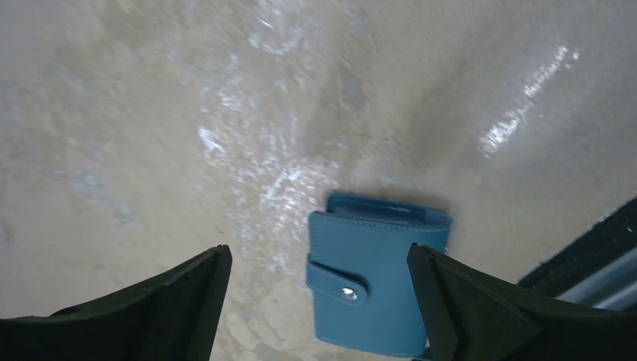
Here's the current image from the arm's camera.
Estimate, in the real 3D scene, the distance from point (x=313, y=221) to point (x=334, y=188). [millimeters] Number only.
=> 24
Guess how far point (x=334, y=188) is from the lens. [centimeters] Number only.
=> 19.9
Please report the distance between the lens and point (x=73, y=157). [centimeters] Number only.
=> 24.4
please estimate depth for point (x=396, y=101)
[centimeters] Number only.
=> 16.9
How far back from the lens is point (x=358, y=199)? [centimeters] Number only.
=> 19.7
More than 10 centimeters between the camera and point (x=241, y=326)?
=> Yes.
